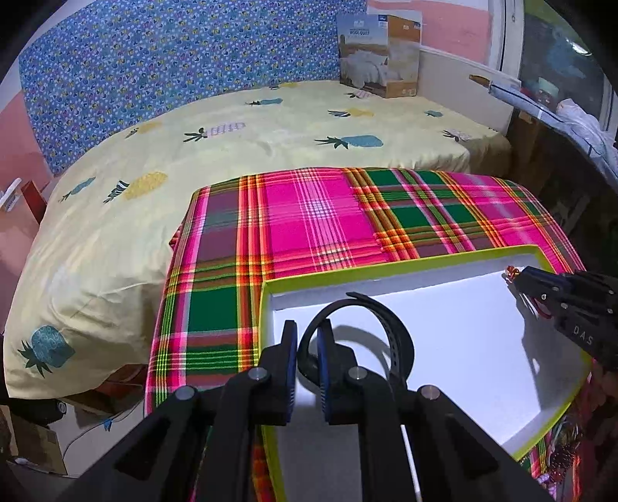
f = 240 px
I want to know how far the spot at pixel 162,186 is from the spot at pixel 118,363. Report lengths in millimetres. 374 millimeters
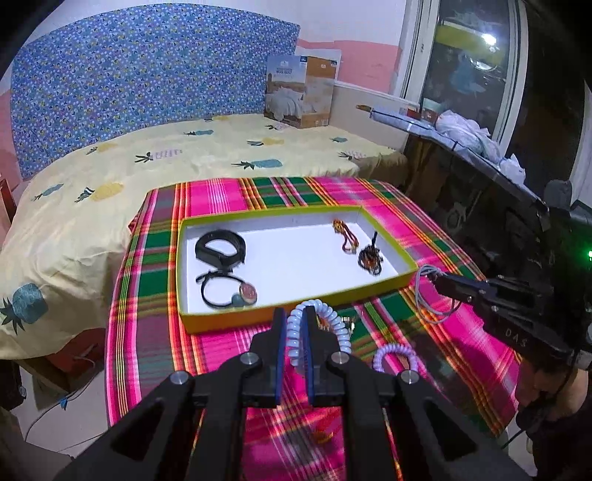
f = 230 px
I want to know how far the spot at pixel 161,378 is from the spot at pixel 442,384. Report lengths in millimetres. 279 millimeters
